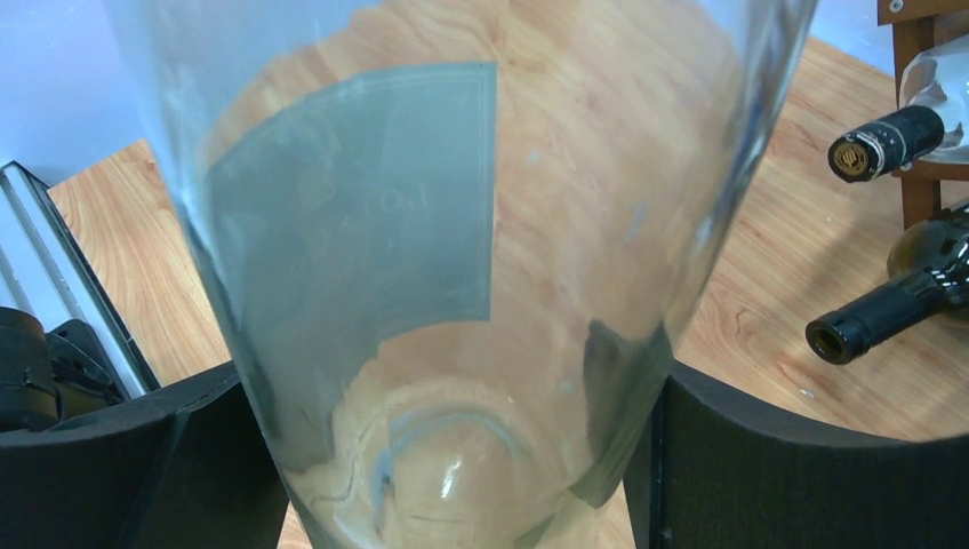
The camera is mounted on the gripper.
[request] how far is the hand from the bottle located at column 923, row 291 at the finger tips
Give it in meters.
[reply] 0.306 meters
